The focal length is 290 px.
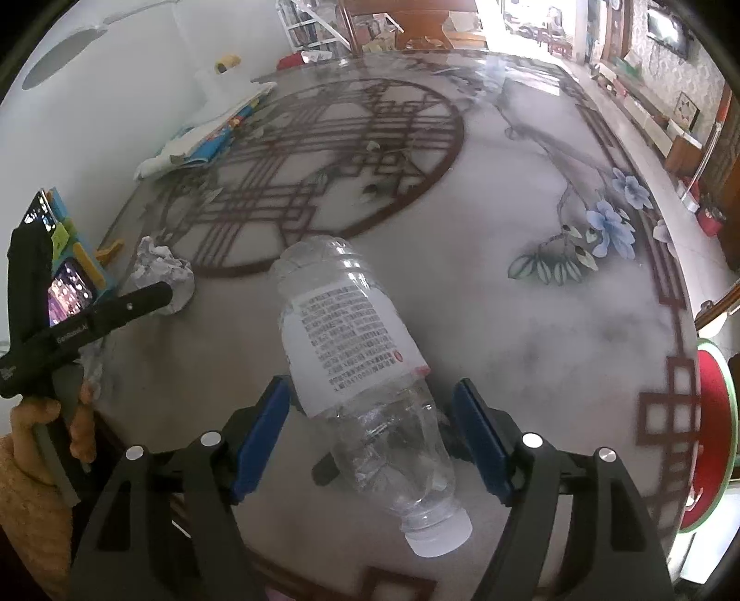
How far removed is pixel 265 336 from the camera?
193mm

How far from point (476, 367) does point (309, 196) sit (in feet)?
0.67

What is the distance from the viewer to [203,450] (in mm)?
64

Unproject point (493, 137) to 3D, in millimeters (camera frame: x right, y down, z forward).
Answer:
(130, -185, 240)

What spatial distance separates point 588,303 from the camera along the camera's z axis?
5.99 inches

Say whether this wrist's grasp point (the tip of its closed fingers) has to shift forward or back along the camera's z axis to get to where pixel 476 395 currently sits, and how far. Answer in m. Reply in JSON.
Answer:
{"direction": "back", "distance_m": 0.033}

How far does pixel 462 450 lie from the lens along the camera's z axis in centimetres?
13.6

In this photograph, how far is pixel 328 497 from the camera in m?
0.14

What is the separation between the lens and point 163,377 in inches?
7.82

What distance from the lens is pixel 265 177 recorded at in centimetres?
28.2

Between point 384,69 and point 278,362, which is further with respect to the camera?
point 384,69

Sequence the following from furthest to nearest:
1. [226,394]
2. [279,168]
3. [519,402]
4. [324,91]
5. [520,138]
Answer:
[324,91]
[279,168]
[520,138]
[226,394]
[519,402]

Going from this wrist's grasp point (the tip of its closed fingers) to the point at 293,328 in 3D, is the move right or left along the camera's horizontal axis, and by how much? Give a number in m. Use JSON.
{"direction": "left", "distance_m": 0.034}

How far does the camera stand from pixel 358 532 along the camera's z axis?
0.413 ft

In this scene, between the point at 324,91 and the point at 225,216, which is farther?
the point at 324,91

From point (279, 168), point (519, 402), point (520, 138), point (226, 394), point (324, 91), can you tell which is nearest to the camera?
point (519, 402)

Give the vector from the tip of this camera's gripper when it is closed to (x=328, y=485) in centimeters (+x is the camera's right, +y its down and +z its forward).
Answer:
(-2.5, 6.4, 1.3)

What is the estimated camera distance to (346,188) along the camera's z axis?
0.791 feet

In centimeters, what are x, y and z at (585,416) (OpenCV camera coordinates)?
(12.8, 6.2, 12.5)

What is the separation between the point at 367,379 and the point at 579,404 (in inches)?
5.16

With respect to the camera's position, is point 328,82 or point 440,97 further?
point 328,82

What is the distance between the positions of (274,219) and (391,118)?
0.19 meters

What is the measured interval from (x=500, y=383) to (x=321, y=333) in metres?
0.10

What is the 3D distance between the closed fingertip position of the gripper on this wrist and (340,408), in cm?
2.8

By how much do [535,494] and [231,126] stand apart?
565 millimetres

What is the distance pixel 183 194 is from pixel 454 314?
15.87 inches

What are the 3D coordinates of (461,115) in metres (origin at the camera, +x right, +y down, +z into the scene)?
(0.110, -0.235, 0.269)
